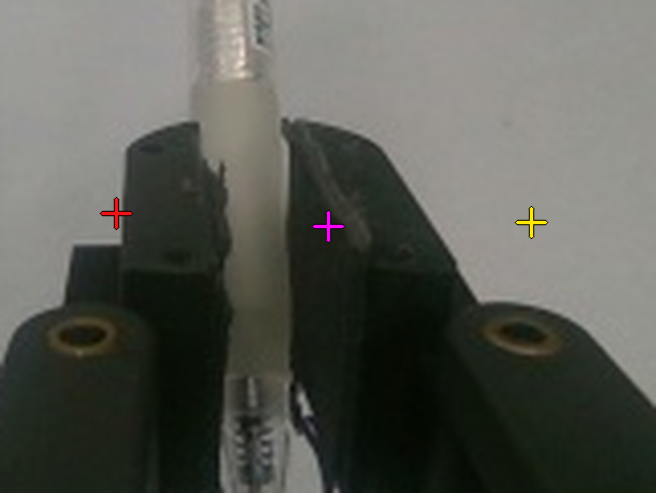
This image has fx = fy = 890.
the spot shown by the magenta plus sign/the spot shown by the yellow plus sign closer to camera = The spot shown by the magenta plus sign.
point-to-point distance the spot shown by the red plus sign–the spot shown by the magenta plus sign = 11 centimetres.
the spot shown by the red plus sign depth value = 19 centimetres.
